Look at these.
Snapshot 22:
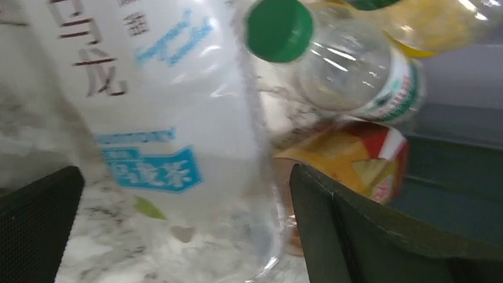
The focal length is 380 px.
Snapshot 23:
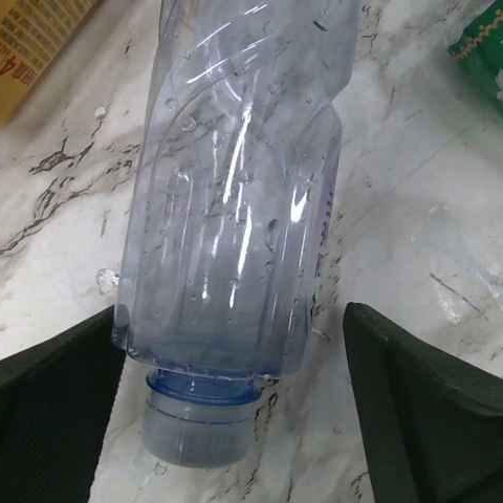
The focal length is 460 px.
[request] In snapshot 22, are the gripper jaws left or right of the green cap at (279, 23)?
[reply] Left.
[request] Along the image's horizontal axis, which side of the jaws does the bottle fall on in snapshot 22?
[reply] Right.
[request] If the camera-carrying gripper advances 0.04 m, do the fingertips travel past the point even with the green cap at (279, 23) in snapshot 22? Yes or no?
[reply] No.
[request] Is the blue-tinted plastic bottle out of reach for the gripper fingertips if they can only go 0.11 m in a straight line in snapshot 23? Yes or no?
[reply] No.
